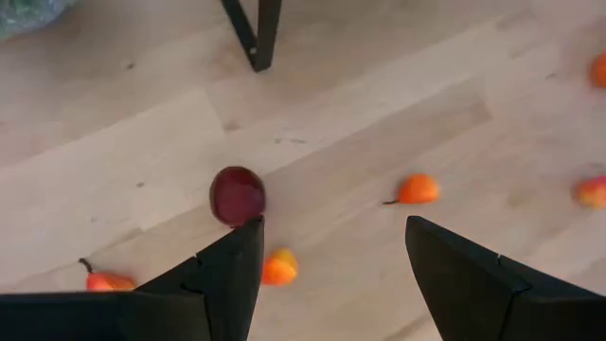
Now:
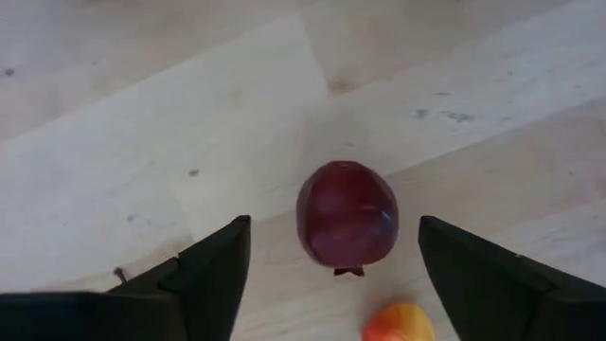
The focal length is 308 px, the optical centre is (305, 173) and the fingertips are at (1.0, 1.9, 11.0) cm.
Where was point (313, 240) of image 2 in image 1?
[219, 209]
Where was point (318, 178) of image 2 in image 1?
[219, 175]
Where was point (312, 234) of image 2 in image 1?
[218, 206]
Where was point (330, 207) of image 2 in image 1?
[224, 187]
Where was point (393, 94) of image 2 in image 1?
[261, 131]
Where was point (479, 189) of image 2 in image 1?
[311, 180]
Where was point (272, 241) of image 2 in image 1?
[195, 223]
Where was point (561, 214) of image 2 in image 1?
[353, 190]
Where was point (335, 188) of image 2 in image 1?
[226, 177]
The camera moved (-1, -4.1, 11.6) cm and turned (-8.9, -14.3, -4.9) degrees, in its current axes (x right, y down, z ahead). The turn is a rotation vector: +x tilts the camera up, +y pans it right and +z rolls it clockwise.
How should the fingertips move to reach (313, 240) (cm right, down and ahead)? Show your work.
Match in image 1: (219, 209)
Lens distortion: small
With the camera's turn undone = (219, 209) rotated by (8.9, 14.3, 4.9) degrees = (298, 156)
Disparity in y = 156 - 240 = -84 px
Pixels from centre = 156 - 173 = -17 px
Depth = (focal length × move down - pixels from centre × move ahead) / disparity = (308 × (-4.1) - (-17) × 11.6) / (-84) = (-1262.8 - (-197.2)) / (-84) = -1065.6 / (-84) = 12.7 cm
Right of the camera = (x - centre x) × depth / focal length = (313 - 305) × 12.7 / 308 = 0.3 cm
Down from the camera = (y - centre y) × depth / focal length = (240 - 173) × 12.7 / 308 = 2.8 cm
Offset = (right, down, depth) - fingertips = (0.3, 2.8, 12.7) - (1.0, 1.9, 11.0) = (-0.7, 0.9, 1.7) cm
Between the fingers? maybe
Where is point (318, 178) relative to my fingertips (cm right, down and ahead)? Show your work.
Match in image 1: (219, 175)
Lens distortion: small
With the camera's turn undone = (219, 175) rotated by (8.9, 14.3, 4.9) degrees = (300, 123)
Disparity in y = 123 - 178 = -55 px
Pixels from centre = 123 - 173 = -50 px
Depth = (focal length × move down - pixels from centre × move ahead) / disparity = (308 × (-4.1) - (-50) × 11.6) / (-55) = (-1262.8 - (-580)) / (-55) = -682.8 / (-55) = 12.4 cm
Right of the camera = (x - centre x) × depth / focal length = (318 - 305) × 12.4 / 308 = 0.5 cm
Down from the camera = (y - centre y) × depth / focal length = (178 - 173) × 12.4 / 308 = 0.2 cm
Offset = (right, down, depth) - fingertips = (0.5, 0.2, 12.4) - (1.0, 1.9, 11.0) = (-0.5, -1.7, 1.4) cm
Between the fingers? no
